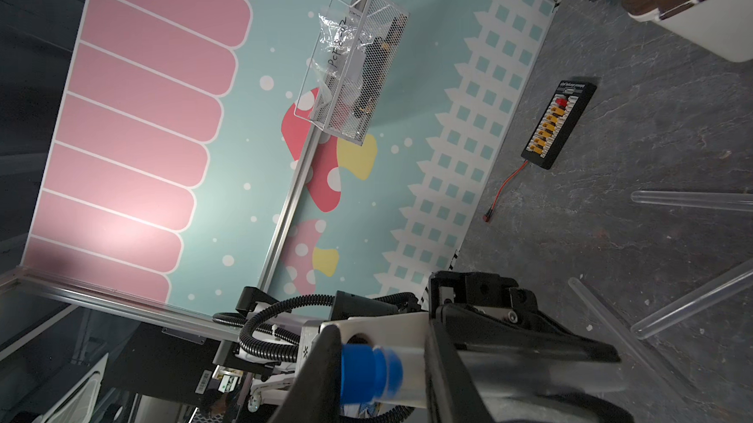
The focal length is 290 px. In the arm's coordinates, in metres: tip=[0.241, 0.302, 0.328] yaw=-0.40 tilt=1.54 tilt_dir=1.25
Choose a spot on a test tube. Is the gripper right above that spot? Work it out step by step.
Test tube: at (716, 286)
Going straight down, the gripper lands at: (574, 399)
Gap right in the picture ≈ 0.009 m
Gap up in the picture ≈ 0.127 m
Picture right, in the arm's axes = (cos(yaw), sin(yaw)) = (cos(-0.40), sin(-0.40)) = (0.921, -0.389)
Picture up, in the arm's axes = (-sin(yaw), cos(yaw)) = (0.389, 0.921)
Move = gap right × picture right + gap up × picture up = 0.009 × (0.921, -0.389) + 0.127 × (0.389, 0.921) = (0.058, 0.113) m
New position = tip + move = (0.241, 0.302) + (0.058, 0.113) = (0.299, 0.415) m
Length of the move = √(0.058² + 0.113²) = 0.127 m
Lined up (within 0.02 m)? 0.127 ≥ 0.02, so no
